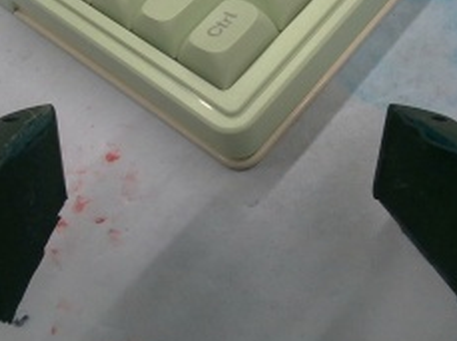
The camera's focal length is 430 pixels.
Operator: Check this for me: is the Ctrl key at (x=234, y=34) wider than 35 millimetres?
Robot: no
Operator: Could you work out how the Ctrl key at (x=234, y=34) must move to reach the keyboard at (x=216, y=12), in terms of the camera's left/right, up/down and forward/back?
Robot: left 4 millimetres, up 7 millimetres and forward 5 millimetres
